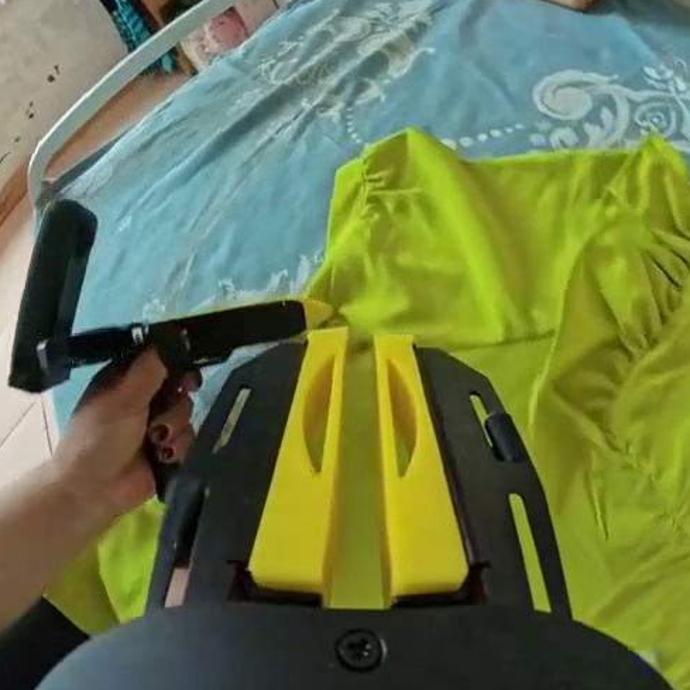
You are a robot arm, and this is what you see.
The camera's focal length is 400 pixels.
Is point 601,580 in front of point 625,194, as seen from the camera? Yes.
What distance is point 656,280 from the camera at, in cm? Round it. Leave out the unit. 21
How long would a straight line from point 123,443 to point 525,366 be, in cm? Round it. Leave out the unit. 24
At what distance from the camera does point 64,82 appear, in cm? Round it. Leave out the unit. 178
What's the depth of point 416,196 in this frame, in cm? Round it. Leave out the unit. 31
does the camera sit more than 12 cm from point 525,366 Yes.
